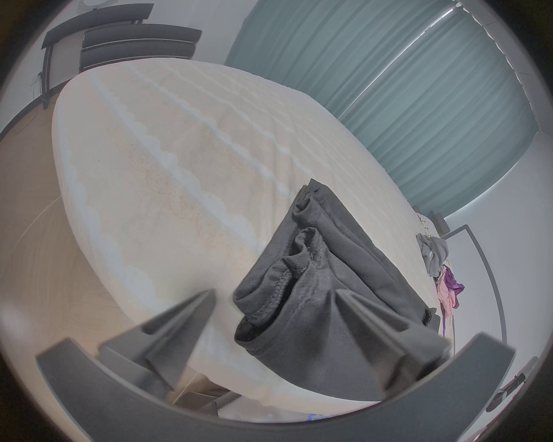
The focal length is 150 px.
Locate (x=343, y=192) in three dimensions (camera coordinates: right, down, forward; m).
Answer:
(0.121, -0.051, 0.253)

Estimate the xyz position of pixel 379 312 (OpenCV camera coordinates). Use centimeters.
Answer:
(5.4, 4.8, 6.1)

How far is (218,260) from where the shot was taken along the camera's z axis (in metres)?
0.091

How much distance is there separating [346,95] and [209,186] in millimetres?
1697

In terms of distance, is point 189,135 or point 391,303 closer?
point 189,135

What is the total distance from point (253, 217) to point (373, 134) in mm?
1685

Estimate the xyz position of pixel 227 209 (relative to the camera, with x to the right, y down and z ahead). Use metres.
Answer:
(-0.038, -0.009, 0.113)

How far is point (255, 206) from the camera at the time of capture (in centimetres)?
13.1

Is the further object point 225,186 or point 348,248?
point 348,248

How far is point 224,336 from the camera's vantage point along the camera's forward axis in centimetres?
7.2

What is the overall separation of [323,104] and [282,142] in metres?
1.537

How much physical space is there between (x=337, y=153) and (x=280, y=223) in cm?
33.7

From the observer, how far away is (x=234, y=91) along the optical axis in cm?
24.7

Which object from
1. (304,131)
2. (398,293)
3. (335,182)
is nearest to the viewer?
(398,293)

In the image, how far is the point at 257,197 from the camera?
13.8 centimetres

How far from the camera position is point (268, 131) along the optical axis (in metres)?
0.217

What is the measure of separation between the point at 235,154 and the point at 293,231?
0.332 ft

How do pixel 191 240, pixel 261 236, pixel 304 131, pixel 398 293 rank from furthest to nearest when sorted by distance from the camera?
1. pixel 304 131
2. pixel 398 293
3. pixel 261 236
4. pixel 191 240

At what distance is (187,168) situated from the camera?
0.357ft

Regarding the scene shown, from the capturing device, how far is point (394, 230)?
13.55 inches

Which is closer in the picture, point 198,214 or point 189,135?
point 198,214

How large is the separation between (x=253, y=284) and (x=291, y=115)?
0.402m

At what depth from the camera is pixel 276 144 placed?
20.8 centimetres
